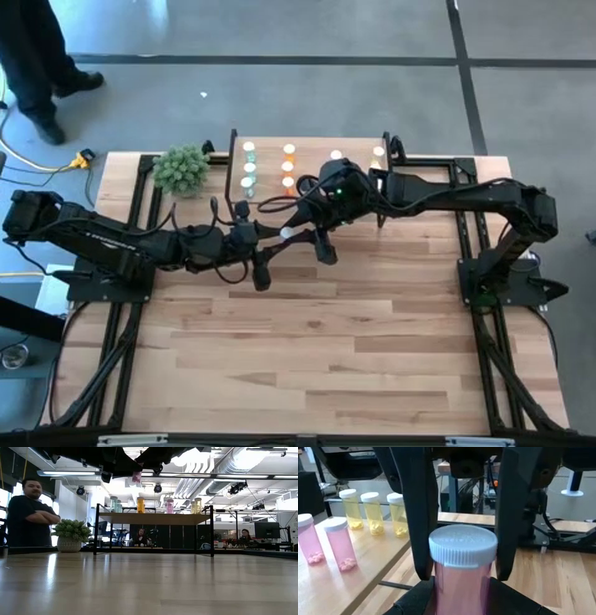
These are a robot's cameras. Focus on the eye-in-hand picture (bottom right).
Between the pink bottle at <458, 603> and point <307, 547>, the distance is 26.0 cm.
Between point <397, 510> and point <349, 459>, the distance is 20.0 cm.
Between point <439, 562> and point <538, 530>, the distance is 52.3 cm.
